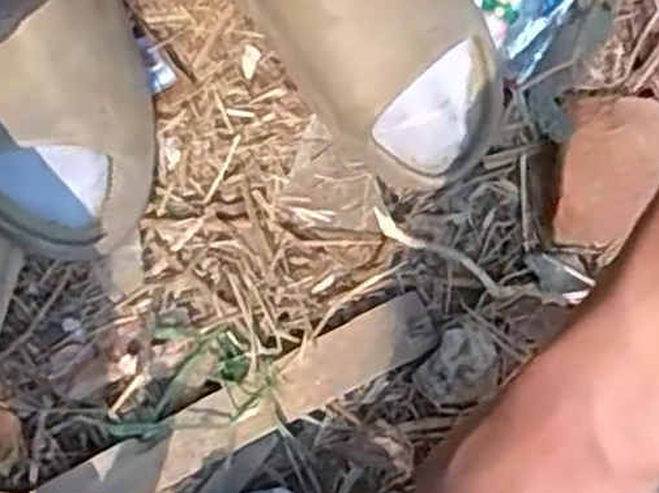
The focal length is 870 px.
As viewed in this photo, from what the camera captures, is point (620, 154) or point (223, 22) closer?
point (620, 154)

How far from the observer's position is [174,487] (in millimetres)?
472

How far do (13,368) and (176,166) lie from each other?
0.146 meters

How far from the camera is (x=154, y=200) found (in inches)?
20.27

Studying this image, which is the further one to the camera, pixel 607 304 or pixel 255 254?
pixel 255 254

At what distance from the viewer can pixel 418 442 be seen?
47.6 cm

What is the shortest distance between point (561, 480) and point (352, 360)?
22.4 centimetres

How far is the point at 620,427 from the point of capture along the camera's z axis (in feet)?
0.818

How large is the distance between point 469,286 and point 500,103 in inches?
4.23

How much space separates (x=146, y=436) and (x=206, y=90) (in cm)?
20.3

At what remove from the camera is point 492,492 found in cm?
27.6

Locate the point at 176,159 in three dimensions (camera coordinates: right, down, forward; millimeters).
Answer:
(-86, -49, 519)

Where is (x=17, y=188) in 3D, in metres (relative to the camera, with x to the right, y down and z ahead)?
(-0.166, -0.030, 0.494)

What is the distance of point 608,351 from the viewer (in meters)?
0.245

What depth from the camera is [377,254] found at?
0.505 meters

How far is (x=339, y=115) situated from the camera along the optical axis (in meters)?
0.491

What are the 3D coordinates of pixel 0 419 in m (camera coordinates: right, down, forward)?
(-0.182, 0.097, 0.501)

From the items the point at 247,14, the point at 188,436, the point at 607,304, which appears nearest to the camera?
the point at 607,304

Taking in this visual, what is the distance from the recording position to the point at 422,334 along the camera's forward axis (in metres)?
0.479

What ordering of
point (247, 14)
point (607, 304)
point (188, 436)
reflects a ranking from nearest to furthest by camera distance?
1. point (607, 304)
2. point (188, 436)
3. point (247, 14)

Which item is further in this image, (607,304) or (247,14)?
(247,14)

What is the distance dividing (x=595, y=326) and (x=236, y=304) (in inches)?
10.93

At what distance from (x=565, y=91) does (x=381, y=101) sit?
11.4 cm
